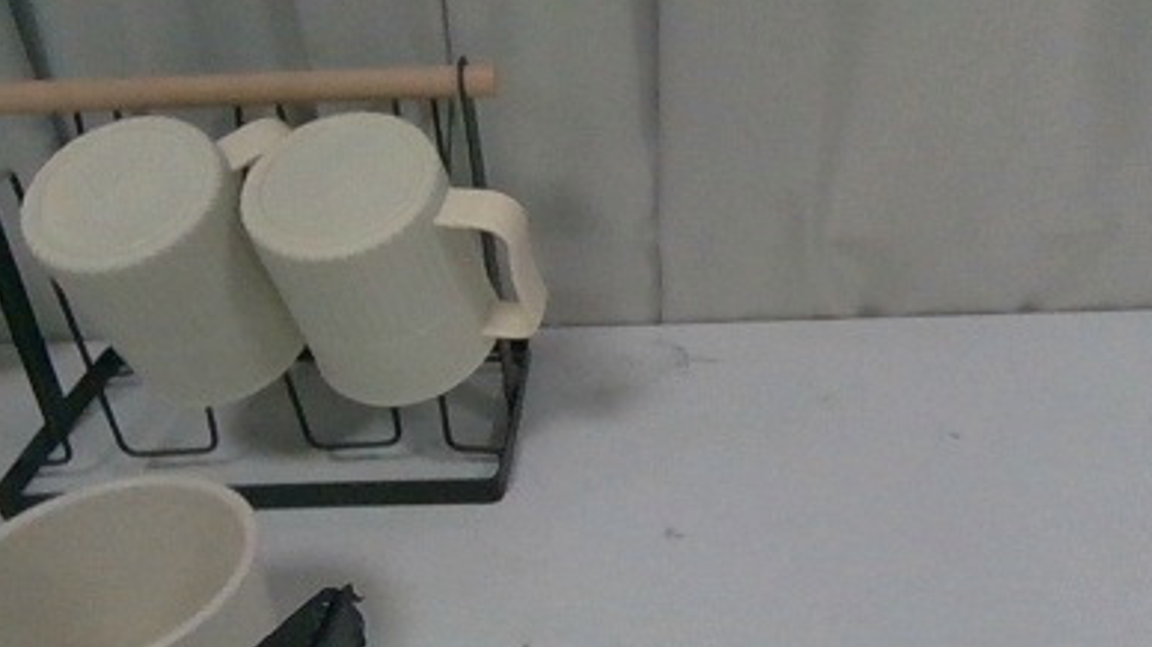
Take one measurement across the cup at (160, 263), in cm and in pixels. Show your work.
Actual span ≈ 11.5 cm
Endpoints: (150, 116), (170, 397)
Span in pixels = √((170 − 150)² + (397 − 116)²) = 282 px
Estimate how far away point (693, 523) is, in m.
0.515
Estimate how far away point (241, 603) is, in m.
0.361
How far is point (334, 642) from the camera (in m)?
0.093
